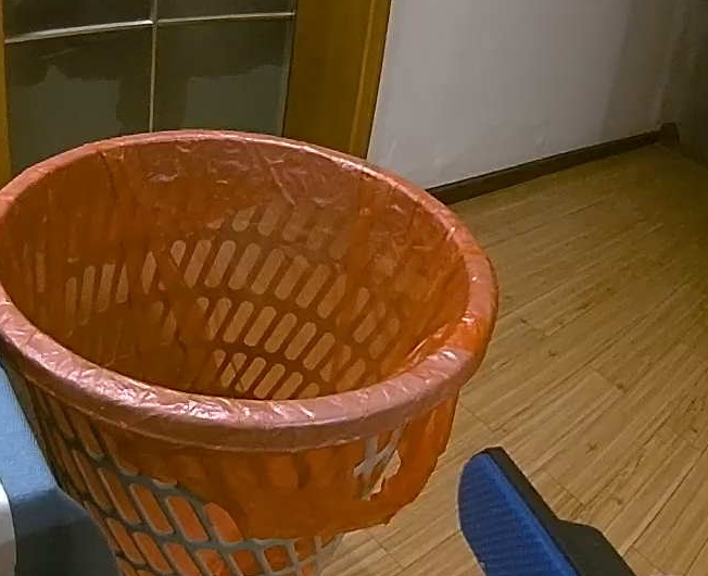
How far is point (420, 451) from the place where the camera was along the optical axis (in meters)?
0.328

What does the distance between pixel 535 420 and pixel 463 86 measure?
3.524 feet

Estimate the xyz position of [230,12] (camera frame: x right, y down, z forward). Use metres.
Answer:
(-0.297, -0.719, 1.628)

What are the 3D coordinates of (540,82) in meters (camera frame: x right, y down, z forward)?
(0.714, -0.732, 2.331)

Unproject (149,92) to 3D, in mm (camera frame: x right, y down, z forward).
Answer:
(-503, -496, 1587)

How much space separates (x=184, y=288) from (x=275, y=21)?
144.5 centimetres

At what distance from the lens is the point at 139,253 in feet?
1.504

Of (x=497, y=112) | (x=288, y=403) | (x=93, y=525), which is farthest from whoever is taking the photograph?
(x=497, y=112)

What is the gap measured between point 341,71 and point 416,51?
0.249m

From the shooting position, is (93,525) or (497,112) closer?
(93,525)

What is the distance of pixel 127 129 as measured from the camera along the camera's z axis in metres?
1.593

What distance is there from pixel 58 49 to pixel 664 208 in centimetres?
247.0

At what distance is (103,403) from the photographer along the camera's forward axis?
0.236 m

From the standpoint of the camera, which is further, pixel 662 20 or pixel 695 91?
pixel 695 91

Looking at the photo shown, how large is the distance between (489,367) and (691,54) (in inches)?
114.97

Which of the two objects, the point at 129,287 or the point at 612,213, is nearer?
the point at 129,287

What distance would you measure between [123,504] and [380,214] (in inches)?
9.83

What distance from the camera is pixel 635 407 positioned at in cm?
152.8

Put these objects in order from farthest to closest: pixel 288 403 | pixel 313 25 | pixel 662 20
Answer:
pixel 662 20 → pixel 313 25 → pixel 288 403

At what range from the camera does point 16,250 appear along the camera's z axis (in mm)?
338

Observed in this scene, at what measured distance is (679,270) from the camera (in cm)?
223.0

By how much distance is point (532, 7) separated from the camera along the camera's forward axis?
2.083 m

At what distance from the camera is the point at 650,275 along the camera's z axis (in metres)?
2.144
